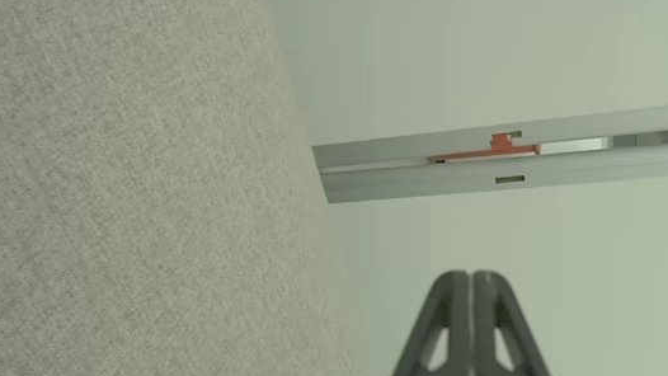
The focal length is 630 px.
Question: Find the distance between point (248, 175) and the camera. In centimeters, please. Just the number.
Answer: 33.2

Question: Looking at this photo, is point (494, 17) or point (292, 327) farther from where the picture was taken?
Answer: point (494, 17)

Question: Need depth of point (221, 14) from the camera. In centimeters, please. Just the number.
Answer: 33.1

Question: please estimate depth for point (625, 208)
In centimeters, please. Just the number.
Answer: 70.1

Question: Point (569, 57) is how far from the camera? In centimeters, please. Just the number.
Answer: 65.6

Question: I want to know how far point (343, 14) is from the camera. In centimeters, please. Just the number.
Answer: 69.9

